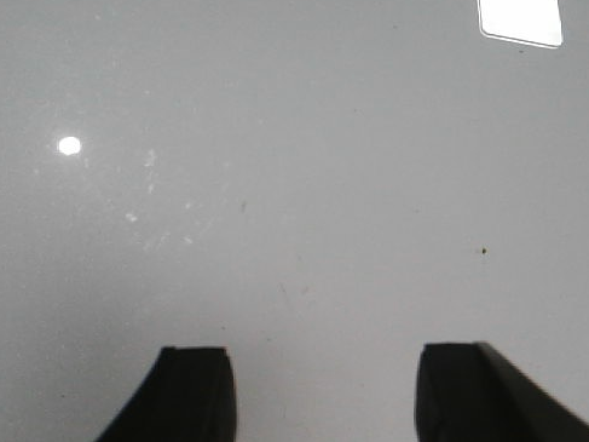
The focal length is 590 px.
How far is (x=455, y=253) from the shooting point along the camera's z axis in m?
0.363

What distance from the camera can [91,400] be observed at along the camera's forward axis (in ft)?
0.974

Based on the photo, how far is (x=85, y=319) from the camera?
0.313 m

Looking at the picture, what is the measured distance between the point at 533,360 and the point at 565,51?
0.808 ft

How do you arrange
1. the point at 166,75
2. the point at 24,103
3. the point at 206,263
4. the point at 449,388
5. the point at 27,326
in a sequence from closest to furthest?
1. the point at 449,388
2. the point at 27,326
3. the point at 206,263
4. the point at 24,103
5. the point at 166,75

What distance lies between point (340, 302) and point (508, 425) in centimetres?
25.4

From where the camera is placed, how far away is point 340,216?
362 millimetres

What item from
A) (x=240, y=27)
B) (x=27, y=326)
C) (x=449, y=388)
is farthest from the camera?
(x=240, y=27)

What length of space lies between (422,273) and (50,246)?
0.211 m

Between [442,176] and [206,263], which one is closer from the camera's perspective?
[206,263]

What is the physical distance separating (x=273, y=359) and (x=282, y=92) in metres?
0.176

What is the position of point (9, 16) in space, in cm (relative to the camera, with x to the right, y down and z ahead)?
(-18.0, -12.9, 38.7)

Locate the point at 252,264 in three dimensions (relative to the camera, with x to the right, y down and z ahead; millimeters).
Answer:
(-24, 25, 340)

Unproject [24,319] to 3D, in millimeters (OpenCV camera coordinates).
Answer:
(-137, 50, 309)

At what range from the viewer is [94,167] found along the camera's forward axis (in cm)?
35.1

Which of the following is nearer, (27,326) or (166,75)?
(27,326)

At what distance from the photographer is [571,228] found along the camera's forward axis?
384 mm

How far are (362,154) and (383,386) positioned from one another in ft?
0.482

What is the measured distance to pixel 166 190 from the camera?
351 millimetres

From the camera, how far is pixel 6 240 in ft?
1.066

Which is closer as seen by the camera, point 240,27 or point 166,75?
point 166,75

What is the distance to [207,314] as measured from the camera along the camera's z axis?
12.74 inches

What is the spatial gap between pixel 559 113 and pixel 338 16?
17.3cm
